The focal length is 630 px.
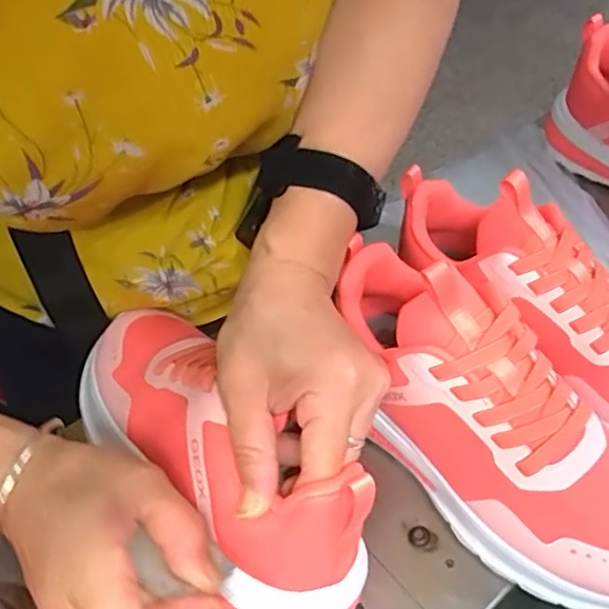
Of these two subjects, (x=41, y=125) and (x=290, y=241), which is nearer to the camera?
(x=41, y=125)

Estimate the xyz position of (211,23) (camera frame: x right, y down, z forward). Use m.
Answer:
(-0.035, -0.105, 0.237)

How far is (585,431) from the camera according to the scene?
0.307m

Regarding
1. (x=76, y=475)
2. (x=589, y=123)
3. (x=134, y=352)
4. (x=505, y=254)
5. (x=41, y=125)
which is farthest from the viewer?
(x=589, y=123)

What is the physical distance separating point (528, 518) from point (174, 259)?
0.241 meters

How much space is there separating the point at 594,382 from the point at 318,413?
0.573 feet

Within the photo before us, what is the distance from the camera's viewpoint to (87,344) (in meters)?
0.427

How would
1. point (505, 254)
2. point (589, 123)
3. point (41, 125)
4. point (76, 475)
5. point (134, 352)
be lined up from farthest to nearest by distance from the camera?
point (589, 123)
point (134, 352)
point (505, 254)
point (76, 475)
point (41, 125)

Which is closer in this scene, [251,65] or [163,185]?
[251,65]

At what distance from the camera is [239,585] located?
286mm

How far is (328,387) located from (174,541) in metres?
0.096

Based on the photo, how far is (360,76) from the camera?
31.9 centimetres

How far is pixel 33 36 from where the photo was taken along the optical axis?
0.707 ft

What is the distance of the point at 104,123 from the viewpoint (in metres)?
0.250

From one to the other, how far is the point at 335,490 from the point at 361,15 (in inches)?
8.98

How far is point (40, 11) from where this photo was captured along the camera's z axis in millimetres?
211

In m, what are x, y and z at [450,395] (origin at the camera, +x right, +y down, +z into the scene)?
(0.072, 0.045, 0.309)

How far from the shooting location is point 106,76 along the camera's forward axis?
0.770 feet

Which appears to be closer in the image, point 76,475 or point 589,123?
point 76,475

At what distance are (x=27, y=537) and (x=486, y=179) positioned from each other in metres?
0.451

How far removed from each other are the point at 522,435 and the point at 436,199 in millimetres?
164

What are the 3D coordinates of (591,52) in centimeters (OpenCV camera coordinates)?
(23.3, -20.4, 50.2)

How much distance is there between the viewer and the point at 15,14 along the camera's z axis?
20.9 cm
